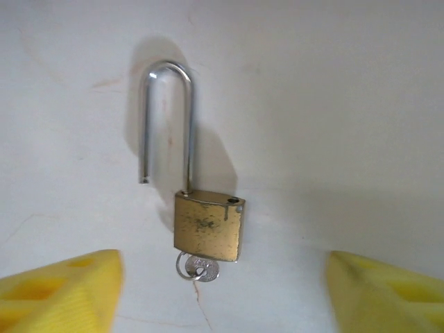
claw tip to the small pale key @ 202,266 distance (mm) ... 41
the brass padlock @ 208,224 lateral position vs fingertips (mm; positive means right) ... -6
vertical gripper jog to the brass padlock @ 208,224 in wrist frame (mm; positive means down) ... -1
